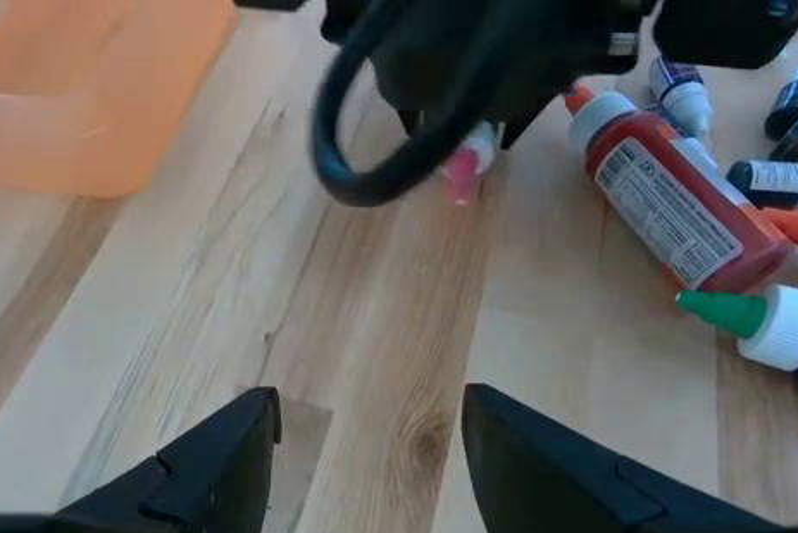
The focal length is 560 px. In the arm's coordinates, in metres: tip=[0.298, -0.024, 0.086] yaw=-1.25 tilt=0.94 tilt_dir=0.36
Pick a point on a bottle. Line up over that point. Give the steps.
Bottle: pixel (705, 232)
Spot straight below the gripper: (368, 529)
Gap right in the image ~ 0.125 m
Gap up in the image ~ 0.090 m
Image right, in the arm's axes = (cos(yaw), sin(yaw)) = (cos(-1.25), sin(-1.25)) = (0.315, -0.949)
Image up, in the arm's axes = (-sin(yaw), cos(yaw)) = (0.949, 0.315)
Move = gap right * image right + gap up * image up = 0.125 * (0.315, -0.949) + 0.090 * (0.949, 0.315) = (0.125, -0.090) m
Goal = tip + move = (0.298, -0.024) + (0.125, -0.090) = (0.423, -0.114) m
Distance to move = sqrt(0.125**2 + (-0.090)**2) = 0.154 m
Already lined up (within 0.02 m)? 0.154 >= 0.02, so no
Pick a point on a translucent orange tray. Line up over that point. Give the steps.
Translucent orange tray: pixel (50, 118)
Spot straight below the gripper: (368, 529)
Gap right in the image ~ -0.124 m
Gap up in the image ~ 0.151 m
Image right, in the arm's axes = (cos(yaw), sin(yaw)) = (cos(-1.25), sin(-1.25)) = (0.315, -0.949)
Image up, in the arm's axes = (-sin(yaw), cos(yaw)) = (0.949, 0.315)
Move = gap right * image right + gap up * image up = -0.124 * (0.315, -0.949) + 0.151 * (0.949, 0.315) = (0.104, 0.165) m
Goal = tip + move = (0.298, -0.024) + (0.104, 0.165) = (0.402, 0.141) m
Distance to move = sqrt(0.104**2 + 0.165**2) = 0.195 m
Already lined up (within 0.02 m)? 0.195 >= 0.02, so no
